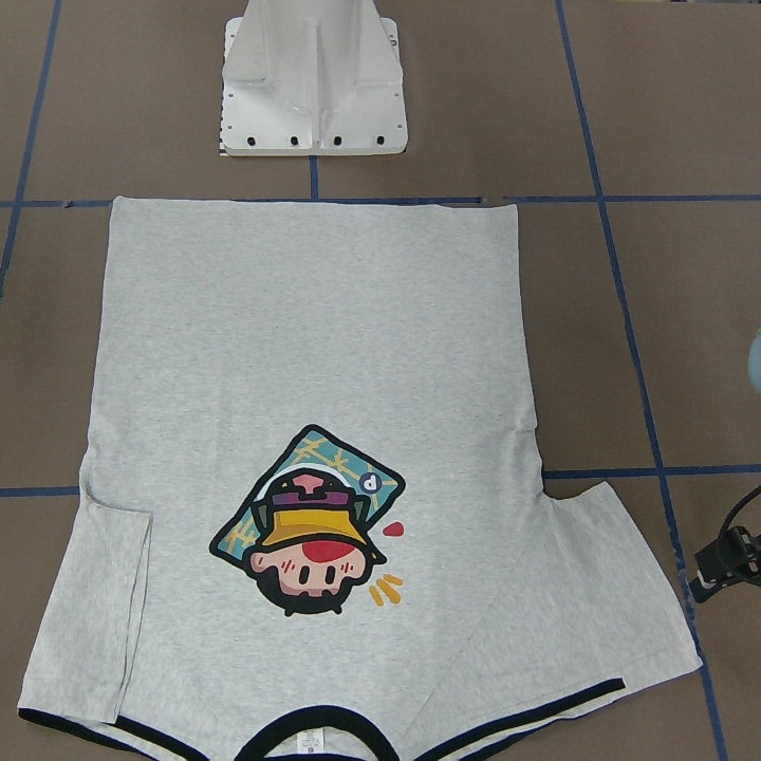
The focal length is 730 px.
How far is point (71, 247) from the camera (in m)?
0.954
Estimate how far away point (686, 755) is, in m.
0.725
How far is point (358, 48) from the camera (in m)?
0.996
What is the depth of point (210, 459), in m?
0.832
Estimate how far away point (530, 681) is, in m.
0.749
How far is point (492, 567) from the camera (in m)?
0.800
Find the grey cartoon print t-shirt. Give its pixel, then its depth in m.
(315, 516), 0.811 m
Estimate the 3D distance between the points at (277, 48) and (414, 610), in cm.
73.9
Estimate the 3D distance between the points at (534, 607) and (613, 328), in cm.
37.3
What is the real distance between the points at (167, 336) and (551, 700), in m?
0.597
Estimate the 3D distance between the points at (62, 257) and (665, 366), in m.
0.781
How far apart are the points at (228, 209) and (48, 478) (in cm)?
41.3
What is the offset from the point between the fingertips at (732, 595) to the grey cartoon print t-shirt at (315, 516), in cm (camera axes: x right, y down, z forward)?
-42.6, -6.6, 7.6
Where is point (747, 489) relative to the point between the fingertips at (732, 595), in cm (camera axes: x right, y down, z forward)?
7.4, -9.0, 11.4
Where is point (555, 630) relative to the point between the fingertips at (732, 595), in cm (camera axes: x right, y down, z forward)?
-16.9, 4.9, 4.0
